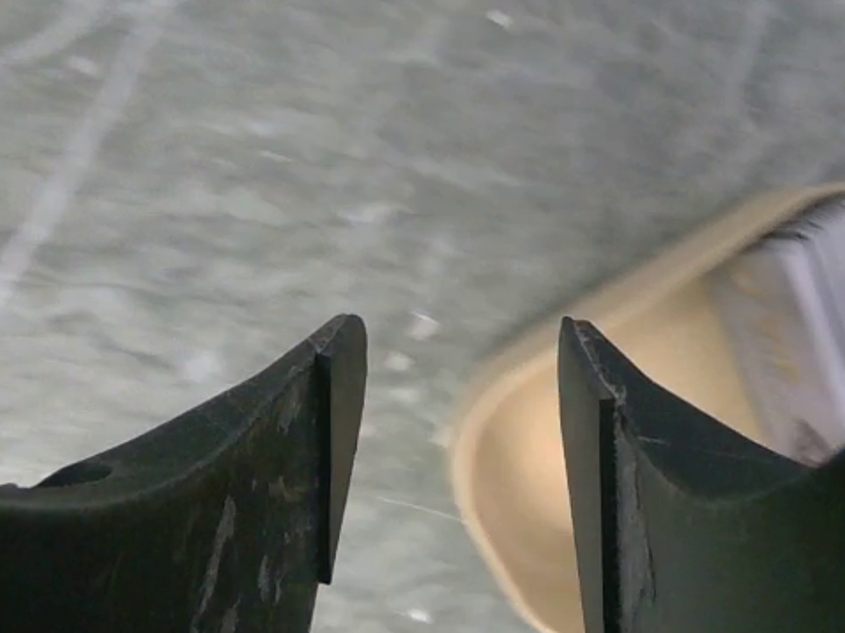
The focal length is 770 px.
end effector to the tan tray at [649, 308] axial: 8.5 cm.
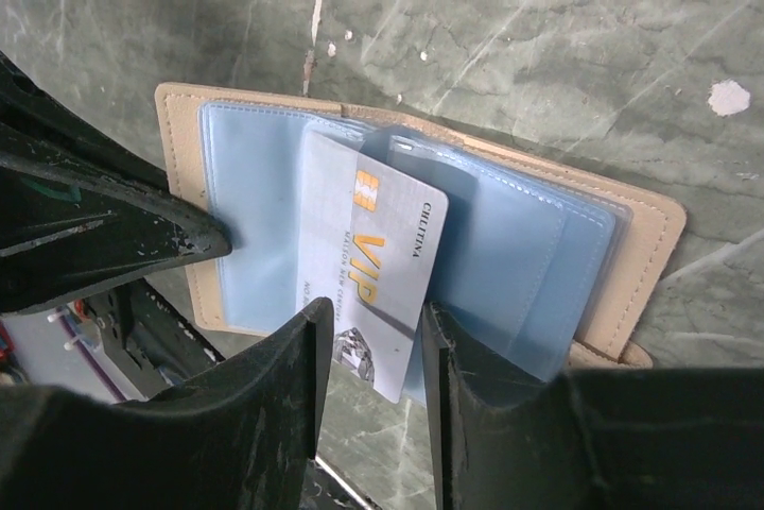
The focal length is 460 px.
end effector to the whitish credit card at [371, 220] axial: 1.6 cm.
